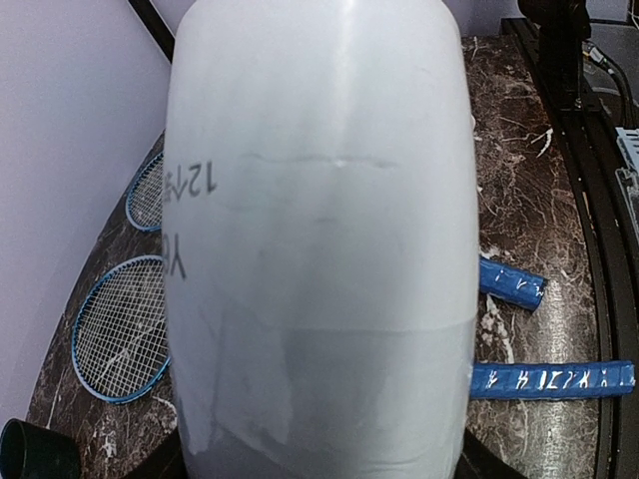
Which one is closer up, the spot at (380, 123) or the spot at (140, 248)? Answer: Comparing how far the spot at (380, 123) and the spot at (140, 248) are from the camera, the nearer is the spot at (380, 123).
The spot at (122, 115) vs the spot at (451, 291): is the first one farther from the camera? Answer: yes
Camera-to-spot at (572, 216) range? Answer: The spot at (572, 216) lies at roughly 25.7 cm from the camera.
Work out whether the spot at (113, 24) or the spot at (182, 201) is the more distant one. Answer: Depth comparison of the spot at (113, 24) and the spot at (182, 201): the farther is the spot at (113, 24).
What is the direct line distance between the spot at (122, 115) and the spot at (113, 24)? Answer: The estimated distance from the spot at (113, 24) to the spot at (122, 115) is 21.8 cm.
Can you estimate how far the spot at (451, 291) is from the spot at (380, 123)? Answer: The distance from the spot at (380, 123) to the spot at (451, 291) is 2.7 cm.
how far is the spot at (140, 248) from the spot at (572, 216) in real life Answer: The real-world distance between the spot at (572, 216) and the spot at (140, 248) is approximately 54.3 cm.
